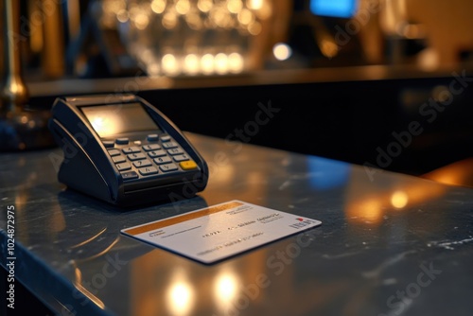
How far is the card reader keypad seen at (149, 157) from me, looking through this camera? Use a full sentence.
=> The card reader keypad seen at (149, 157) appears at a camera distance of 50.0 cm.
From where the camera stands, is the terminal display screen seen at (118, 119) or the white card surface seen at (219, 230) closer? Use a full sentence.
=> The nearer to the camera, of the terminal display screen seen at (118, 119) and the white card surface seen at (219, 230), is the white card surface.
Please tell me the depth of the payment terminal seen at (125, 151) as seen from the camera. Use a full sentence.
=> The payment terminal seen at (125, 151) appears at a camera distance of 49.3 cm.
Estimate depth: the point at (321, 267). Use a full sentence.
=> As far as I can tell, the point at (321, 267) is 39.6 cm from the camera.
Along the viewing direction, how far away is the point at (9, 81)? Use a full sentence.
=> Relative to the camera, the point at (9, 81) sits at a depth of 64.9 cm.
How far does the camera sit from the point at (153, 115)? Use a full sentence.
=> From the lens, the point at (153, 115) is about 54.2 cm away.
